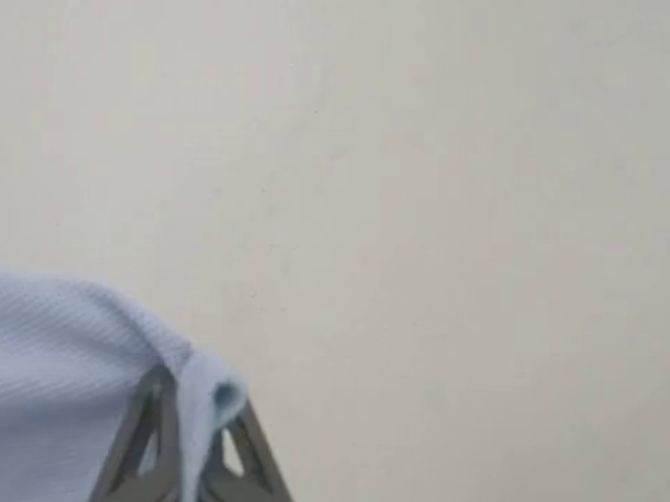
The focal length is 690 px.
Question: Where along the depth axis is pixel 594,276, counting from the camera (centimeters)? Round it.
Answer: 55 centimeters.

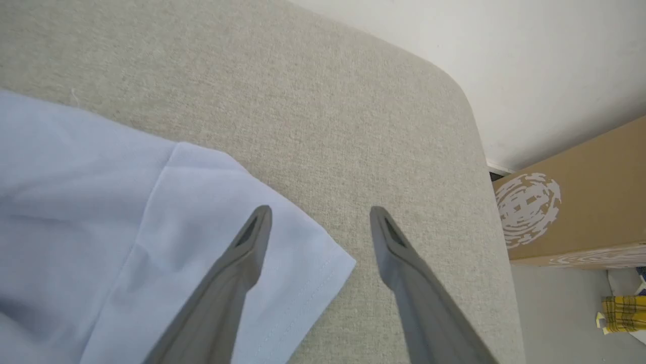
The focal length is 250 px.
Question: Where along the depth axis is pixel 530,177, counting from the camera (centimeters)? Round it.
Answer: 66 centimeters.

